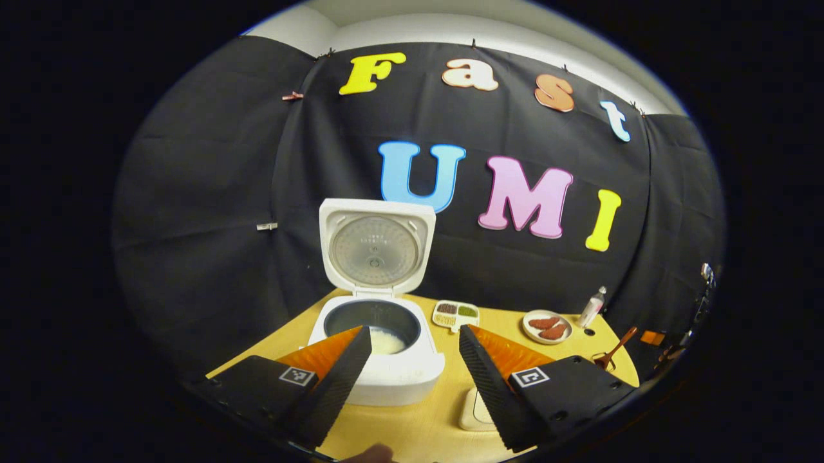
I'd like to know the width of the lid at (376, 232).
I'd put it at 236mm.
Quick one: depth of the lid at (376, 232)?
The lid at (376, 232) sits about 420mm away.
